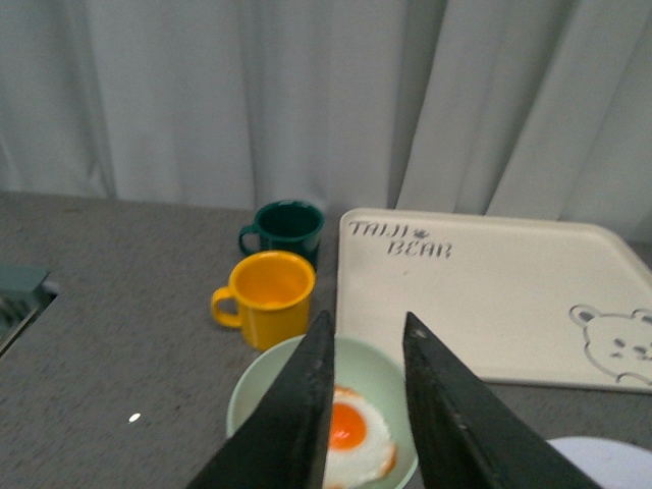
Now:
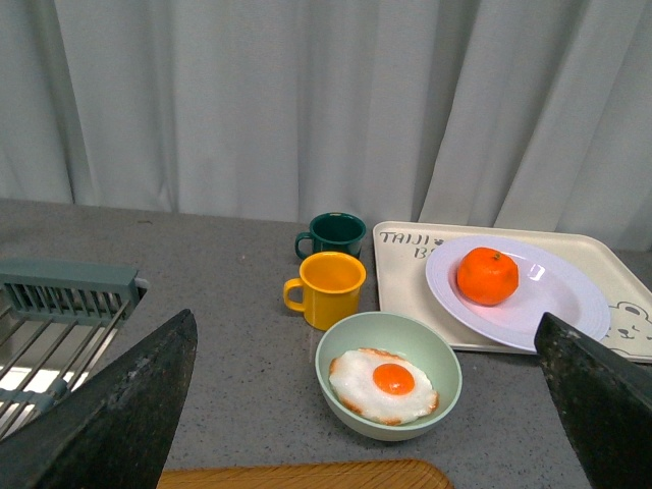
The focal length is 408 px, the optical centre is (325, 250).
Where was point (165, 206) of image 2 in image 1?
[99, 191]
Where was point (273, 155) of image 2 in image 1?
[218, 130]
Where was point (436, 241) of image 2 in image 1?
[416, 233]
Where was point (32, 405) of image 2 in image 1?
out of view
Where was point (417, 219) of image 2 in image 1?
[394, 206]
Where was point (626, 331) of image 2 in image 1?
[643, 350]
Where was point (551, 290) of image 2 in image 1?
[549, 295]
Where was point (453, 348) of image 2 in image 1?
hidden
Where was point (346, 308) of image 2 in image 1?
[290, 324]
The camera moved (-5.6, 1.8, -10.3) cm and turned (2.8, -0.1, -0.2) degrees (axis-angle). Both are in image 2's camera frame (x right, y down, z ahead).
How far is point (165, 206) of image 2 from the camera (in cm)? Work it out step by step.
Match in image 1: (99, 191)
Lens distortion: small
Corrected for the turn = (99, 191) rotated by (-2.8, 0.1, 0.2) degrees = (101, 210)
Parallax in x = 101 - 165 = -64 px
Pixels from centre = 101 - 325 = -224 px
Depth = (focal length * move right - pixels from centre * move ahead) / parallax = (408 * (-5.6) - (-224) * (-10.3)) / (-64) = (-2284.8 - 2307.2) / (-64) = -4592 / (-64) = 71.8 cm
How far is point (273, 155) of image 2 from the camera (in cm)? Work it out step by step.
Match in image 1: (218, 130)
Lens distortion: small
Corrected for the turn = (218, 130) rotated by (-2.8, 0.1, 0.2) degrees = (221, 151)
Parallax in x = 221 - 273 = -52 px
Pixels from centre = 221 - 325 = -104 px
Depth = (focal length * move right - pixels from centre * move ahead) / parallax = (408 * (-5.6) - (-104) * (-10.3)) / (-52) = (-2284.8 - 1071.2) / (-52) = -3356 / (-52) = 64.5 cm
